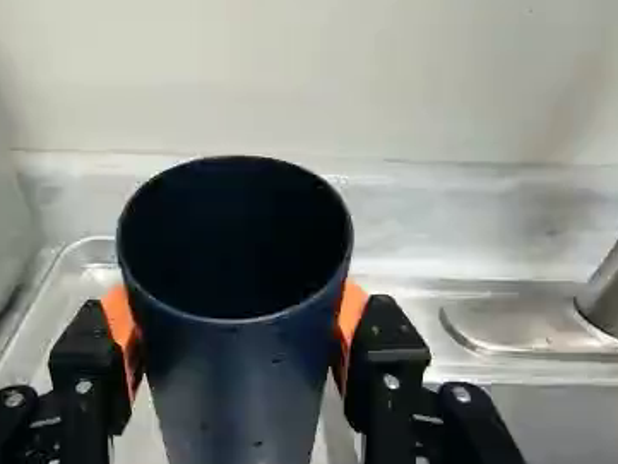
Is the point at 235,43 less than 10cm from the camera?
No
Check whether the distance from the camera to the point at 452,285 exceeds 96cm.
No
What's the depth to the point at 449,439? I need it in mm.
Close to 125mm.
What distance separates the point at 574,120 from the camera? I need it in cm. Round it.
Roughly 39cm from the viewpoint.
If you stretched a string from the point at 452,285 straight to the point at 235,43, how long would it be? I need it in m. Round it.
Around 0.29m.
